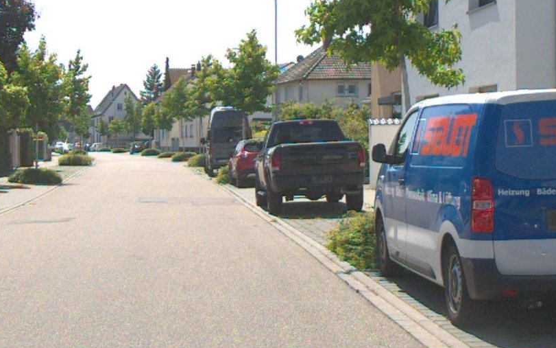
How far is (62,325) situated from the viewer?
904 cm

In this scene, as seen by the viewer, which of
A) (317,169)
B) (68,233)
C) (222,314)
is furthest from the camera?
(317,169)

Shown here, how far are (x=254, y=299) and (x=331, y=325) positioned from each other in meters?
1.47

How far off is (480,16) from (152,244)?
9.13 meters

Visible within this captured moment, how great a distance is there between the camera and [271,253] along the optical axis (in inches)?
600

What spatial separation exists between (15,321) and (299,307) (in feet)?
8.68

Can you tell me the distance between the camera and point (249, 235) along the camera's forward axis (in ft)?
60.0

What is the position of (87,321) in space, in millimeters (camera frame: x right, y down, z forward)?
(-1607, 1186, 9284)

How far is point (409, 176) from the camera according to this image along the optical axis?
11.1m

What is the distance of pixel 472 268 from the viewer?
900cm

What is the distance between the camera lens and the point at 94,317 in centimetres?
952

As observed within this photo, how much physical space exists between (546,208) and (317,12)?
7056 mm

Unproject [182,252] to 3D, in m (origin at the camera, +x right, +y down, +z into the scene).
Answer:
(-1.32, 1.02, 15.21)

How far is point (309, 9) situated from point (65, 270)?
16.3ft

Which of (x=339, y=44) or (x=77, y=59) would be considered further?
(x=77, y=59)

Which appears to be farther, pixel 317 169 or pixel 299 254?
pixel 317 169

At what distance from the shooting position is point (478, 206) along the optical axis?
889 centimetres

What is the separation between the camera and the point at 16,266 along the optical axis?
1342 centimetres

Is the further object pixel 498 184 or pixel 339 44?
pixel 339 44

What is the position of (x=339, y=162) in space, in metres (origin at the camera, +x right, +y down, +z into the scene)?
(1.26, -0.23, 23.09)

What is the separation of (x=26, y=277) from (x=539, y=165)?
6170mm

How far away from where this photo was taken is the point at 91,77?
72674 mm

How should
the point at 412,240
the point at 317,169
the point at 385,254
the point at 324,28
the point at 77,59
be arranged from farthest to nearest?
the point at 77,59, the point at 317,169, the point at 324,28, the point at 385,254, the point at 412,240
